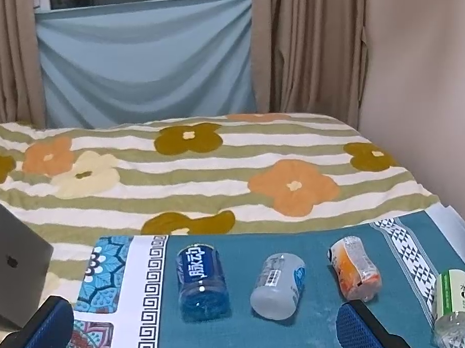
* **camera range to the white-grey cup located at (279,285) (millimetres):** 365
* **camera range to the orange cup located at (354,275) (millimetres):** 379
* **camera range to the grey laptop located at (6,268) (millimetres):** 607
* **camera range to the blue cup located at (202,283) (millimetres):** 372
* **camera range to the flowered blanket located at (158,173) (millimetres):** 1010
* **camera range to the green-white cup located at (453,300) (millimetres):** 315
